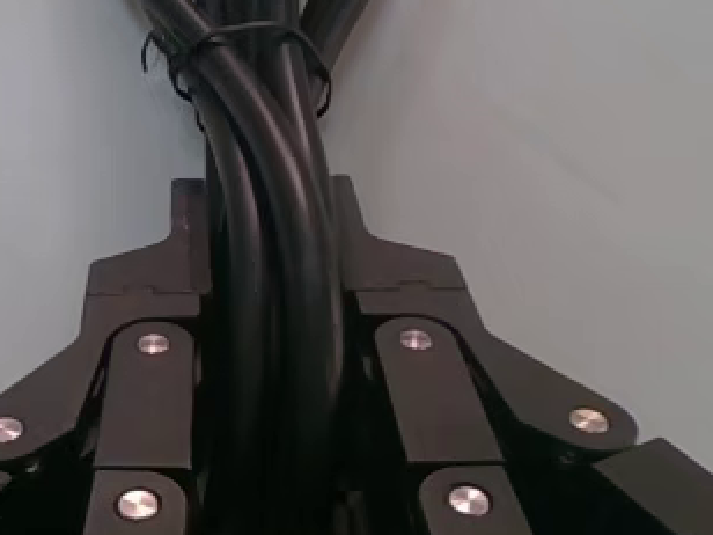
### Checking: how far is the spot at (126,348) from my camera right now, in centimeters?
11.9 cm.

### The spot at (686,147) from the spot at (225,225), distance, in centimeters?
9.0 cm.

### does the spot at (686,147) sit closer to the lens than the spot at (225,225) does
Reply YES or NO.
NO.

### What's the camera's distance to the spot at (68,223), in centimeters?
17.7 cm.

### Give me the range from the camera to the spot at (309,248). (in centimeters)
13.5 cm.

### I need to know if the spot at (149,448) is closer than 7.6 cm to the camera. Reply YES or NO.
NO.

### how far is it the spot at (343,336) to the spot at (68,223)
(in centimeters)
6.9 cm.

